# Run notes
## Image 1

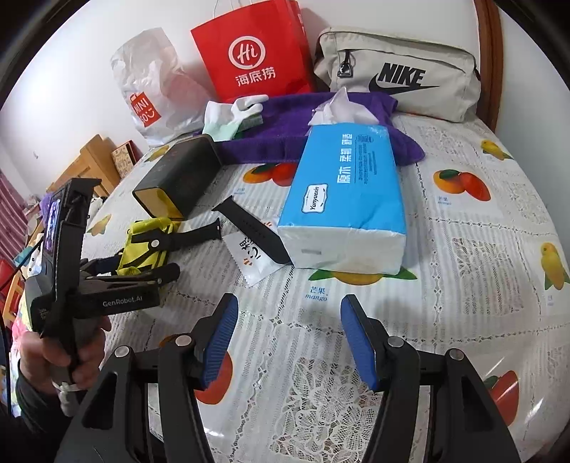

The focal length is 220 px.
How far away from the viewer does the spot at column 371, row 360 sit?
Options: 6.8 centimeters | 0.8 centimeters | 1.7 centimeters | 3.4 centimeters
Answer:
6.8 centimeters
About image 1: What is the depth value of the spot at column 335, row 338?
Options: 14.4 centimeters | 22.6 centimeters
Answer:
14.4 centimeters
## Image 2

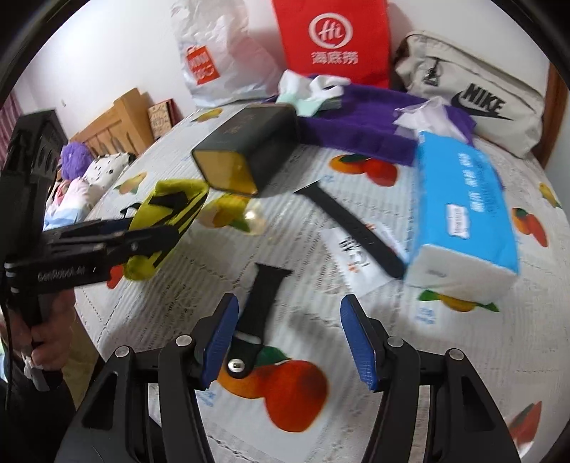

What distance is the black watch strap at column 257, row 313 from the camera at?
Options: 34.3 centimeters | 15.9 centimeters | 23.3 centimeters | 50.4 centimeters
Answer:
15.9 centimeters
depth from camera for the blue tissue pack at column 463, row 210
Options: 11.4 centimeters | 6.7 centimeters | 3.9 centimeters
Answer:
11.4 centimeters
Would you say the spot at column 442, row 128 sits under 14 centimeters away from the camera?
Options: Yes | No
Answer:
No
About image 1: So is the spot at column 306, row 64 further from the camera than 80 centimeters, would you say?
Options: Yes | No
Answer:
No
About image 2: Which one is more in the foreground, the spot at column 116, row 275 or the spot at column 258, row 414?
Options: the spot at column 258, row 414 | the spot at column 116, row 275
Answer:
the spot at column 258, row 414
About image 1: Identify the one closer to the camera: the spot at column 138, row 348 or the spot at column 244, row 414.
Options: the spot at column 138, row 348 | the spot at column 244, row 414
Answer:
the spot at column 244, row 414
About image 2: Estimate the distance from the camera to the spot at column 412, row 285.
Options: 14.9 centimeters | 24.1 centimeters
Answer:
14.9 centimeters
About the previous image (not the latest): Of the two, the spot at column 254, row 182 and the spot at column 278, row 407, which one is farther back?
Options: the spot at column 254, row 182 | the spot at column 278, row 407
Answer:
the spot at column 254, row 182
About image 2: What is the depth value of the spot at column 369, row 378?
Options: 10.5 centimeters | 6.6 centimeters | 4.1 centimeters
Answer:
6.6 centimeters
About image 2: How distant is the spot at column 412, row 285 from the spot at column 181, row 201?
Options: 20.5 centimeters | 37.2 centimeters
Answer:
20.5 centimeters
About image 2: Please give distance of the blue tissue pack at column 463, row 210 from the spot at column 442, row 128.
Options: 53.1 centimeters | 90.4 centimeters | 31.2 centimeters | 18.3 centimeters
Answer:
18.3 centimeters
